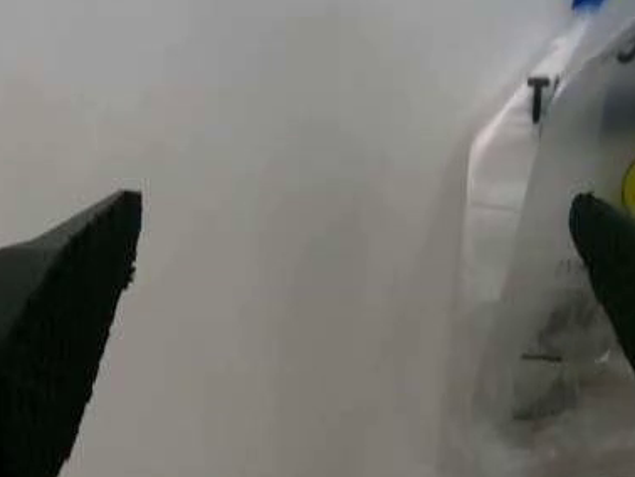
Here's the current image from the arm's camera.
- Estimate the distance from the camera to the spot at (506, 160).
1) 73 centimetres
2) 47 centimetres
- 2)
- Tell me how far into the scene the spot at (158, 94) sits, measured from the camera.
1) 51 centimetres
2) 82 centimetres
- 1)
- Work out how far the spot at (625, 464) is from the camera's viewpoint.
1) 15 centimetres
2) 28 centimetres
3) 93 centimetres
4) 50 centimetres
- 4)
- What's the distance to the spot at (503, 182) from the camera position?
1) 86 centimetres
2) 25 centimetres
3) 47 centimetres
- 3)
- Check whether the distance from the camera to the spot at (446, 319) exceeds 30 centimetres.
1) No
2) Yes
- 2)
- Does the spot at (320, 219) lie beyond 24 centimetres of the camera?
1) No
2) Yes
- 2)
